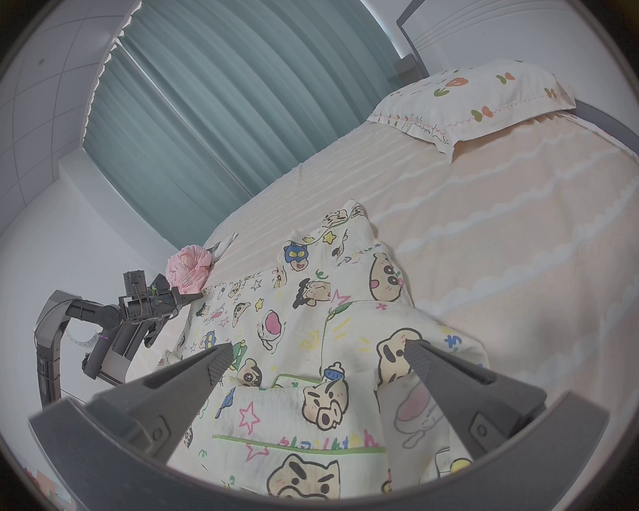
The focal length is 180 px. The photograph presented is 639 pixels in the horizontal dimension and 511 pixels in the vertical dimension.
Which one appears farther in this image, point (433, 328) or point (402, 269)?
point (402, 269)

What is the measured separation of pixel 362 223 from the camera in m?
0.236

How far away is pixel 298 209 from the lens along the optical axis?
48.2 cm

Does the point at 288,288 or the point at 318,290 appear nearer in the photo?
the point at 318,290

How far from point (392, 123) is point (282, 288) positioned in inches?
25.40

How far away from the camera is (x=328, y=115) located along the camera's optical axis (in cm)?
113.9

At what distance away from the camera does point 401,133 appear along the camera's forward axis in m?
0.423

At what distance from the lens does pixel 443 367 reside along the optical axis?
0.183 ft

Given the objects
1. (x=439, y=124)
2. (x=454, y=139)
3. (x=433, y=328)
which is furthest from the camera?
(x=439, y=124)

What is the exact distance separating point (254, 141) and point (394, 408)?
167.7 centimetres

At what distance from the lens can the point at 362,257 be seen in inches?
6.88

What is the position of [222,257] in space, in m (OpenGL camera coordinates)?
(-0.380, -0.006, -0.656)

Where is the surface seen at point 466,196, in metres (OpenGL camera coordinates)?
(0.179, 0.071, -0.177)

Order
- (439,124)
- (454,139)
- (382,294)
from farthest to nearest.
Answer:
1. (439,124)
2. (454,139)
3. (382,294)

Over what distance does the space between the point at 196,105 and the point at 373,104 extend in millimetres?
1423

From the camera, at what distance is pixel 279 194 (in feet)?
2.611

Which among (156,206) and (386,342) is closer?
(386,342)

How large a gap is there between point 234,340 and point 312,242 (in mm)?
202

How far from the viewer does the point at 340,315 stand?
14.4 centimetres

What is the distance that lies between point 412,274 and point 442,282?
30 mm

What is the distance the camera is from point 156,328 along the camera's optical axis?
0.588m

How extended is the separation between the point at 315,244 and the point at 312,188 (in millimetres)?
314

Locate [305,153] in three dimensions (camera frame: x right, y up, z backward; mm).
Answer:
(-111, 829, -1345)
